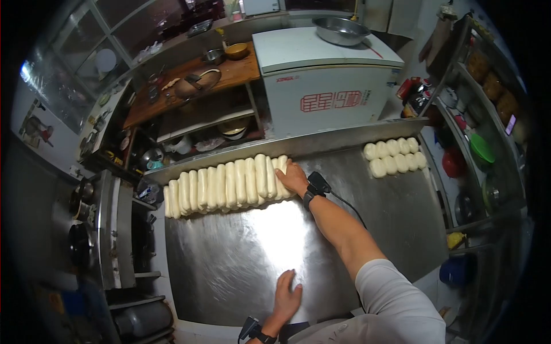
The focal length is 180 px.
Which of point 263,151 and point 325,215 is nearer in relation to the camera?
point 325,215

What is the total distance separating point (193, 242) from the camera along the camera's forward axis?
1.968 ft

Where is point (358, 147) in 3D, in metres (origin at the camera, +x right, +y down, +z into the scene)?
(0.373, -0.120, 0.669)

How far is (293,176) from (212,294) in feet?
1.709

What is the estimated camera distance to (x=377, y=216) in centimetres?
54.4

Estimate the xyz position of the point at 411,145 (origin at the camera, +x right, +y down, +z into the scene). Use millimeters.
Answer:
(637, -138, 593)

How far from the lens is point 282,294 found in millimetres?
385

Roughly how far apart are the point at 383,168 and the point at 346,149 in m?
0.169

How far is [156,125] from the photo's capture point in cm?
152.2

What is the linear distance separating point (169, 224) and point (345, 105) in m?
1.476

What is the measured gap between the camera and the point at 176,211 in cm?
56.6

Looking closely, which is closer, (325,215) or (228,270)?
(325,215)

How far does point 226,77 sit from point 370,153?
3.253ft

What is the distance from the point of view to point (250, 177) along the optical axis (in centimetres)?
56.5

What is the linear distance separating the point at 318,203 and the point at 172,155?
1722 millimetres

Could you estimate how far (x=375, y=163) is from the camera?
0.591 metres

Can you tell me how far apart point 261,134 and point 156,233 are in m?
1.437

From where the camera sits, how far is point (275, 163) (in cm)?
60.5

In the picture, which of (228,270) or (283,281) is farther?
(228,270)

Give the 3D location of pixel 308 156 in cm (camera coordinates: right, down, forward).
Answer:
(14.6, -7.3, 65.2)

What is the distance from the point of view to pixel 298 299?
362mm
